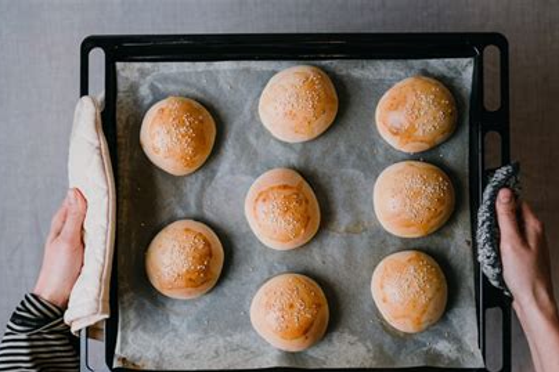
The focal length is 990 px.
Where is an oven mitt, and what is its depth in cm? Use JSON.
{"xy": [96, 220], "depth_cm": 104.1}
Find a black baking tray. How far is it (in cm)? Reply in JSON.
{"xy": [305, 54], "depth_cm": 108.3}
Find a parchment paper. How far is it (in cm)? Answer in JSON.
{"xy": [256, 263], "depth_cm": 109.1}
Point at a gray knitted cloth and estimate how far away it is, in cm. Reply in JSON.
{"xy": [491, 223], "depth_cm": 102.3}
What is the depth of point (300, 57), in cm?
108.5
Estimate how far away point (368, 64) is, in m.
1.083
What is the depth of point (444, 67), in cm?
107.7
